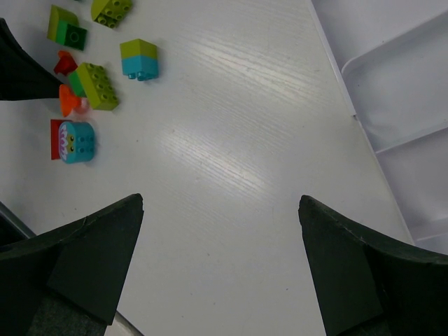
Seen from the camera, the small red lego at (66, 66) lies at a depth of 41 centimeters.
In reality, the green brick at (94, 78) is 4 centimeters wide.
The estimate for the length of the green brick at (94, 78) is 7 centimeters.
